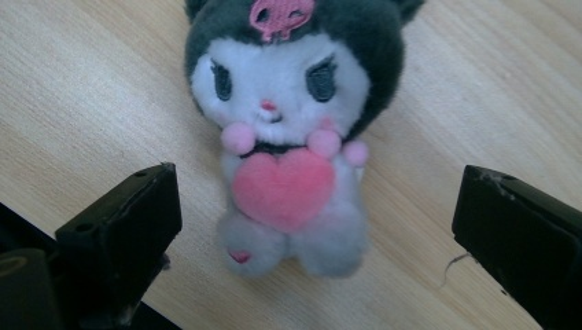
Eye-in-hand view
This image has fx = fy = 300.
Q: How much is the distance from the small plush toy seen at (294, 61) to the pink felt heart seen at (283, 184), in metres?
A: 0.036 m
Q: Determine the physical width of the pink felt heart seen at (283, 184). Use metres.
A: 0.028 m
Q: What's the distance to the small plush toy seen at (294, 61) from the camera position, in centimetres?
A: 8.4 cm
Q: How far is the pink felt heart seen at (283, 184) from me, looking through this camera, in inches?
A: 3.6 in
